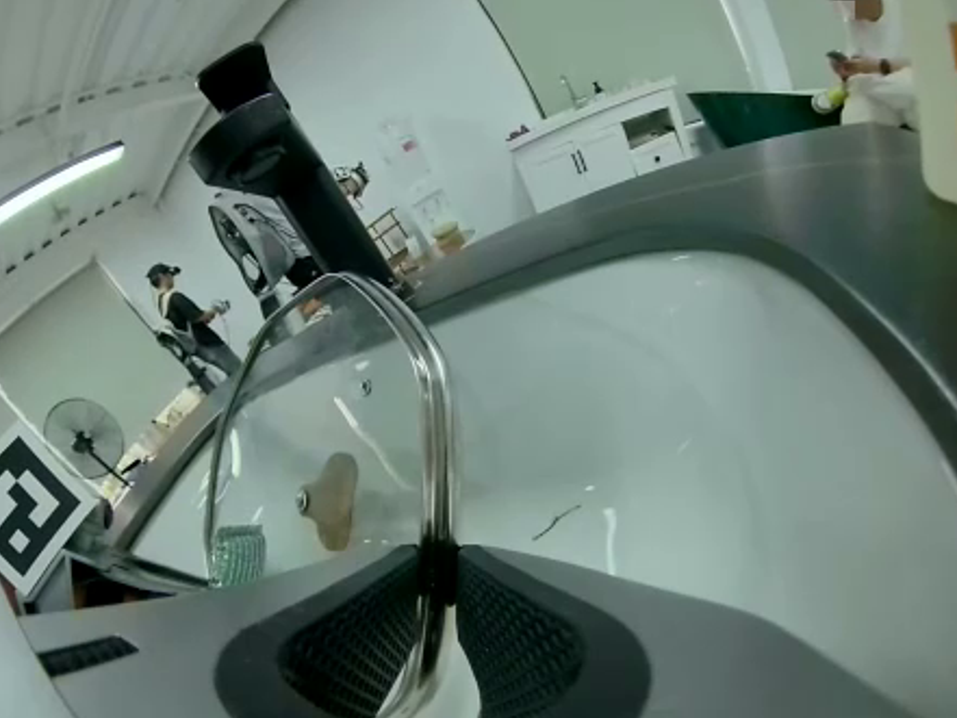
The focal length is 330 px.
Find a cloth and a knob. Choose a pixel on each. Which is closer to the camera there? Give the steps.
Cloth: at (239, 554), depth ≈ 18.8 cm
Knob: at (333, 497), depth ≈ 21.9 cm
Comparison: 18.8 < 21.9
Closer to the camera: cloth
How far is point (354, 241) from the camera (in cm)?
20.7
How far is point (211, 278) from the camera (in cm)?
313.1
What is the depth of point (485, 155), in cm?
196.8
